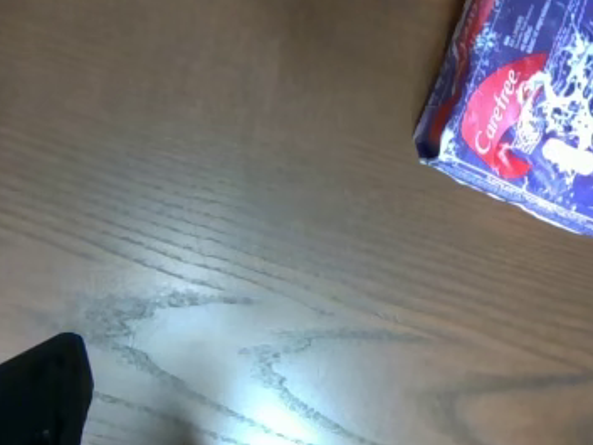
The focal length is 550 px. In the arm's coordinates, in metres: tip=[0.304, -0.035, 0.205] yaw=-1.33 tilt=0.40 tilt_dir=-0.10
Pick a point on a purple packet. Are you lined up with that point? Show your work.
Purple packet: pixel (551, 118)
Where the gripper would land: (293, 202)
Gap right in the image ~ 0.121 m
Gap up in the image ~ 0.047 m
Image right, in the arm's axes = (cos(yaw), sin(yaw)) = (cos(-1.33), sin(-1.33)) = (0.238, -0.971)
Image up, in the arm's axes = (-sin(yaw), cos(yaw)) = (0.971, 0.238)
Move = gap right * image right + gap up * image up = 0.121 * (0.238, -0.971) + 0.047 * (0.971, 0.238) = (0.074, -0.106) m
Goal = tip + move = (0.304, -0.035) + (0.074, -0.106) = (0.378, -0.141) m
Distance to move = sqrt(0.074**2 + (-0.106)**2) = 0.129 m
Lined up (within 0.02 m)? 0.129 >= 0.02, so no
